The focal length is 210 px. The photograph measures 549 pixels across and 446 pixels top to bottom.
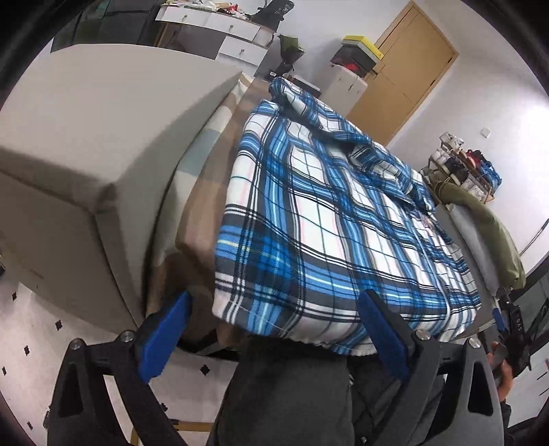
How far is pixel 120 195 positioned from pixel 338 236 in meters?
0.136

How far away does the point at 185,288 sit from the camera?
109 millimetres

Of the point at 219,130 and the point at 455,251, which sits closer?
the point at 219,130

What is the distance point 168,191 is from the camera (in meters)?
0.108

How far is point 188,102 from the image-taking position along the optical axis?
0.312 ft

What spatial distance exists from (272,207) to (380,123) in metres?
2.478

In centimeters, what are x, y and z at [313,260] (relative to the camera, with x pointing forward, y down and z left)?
(11.9, 1.5, -2.2)

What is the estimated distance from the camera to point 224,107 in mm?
185

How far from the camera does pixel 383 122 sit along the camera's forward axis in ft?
6.290

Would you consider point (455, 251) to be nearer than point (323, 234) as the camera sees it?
No

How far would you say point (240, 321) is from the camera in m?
0.086

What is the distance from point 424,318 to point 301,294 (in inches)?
5.99

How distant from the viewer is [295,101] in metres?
0.263

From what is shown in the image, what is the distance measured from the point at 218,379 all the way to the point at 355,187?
443 millimetres

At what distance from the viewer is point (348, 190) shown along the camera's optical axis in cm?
21.0

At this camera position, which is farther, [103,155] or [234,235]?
[234,235]

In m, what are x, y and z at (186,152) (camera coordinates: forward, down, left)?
(0.125, -0.053, 0.058)

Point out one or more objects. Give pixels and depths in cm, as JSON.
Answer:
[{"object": "checked cloth", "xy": [220, 137], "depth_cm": 15.2}, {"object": "blue plaid garment", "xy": [329, 220], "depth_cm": 15.6}]
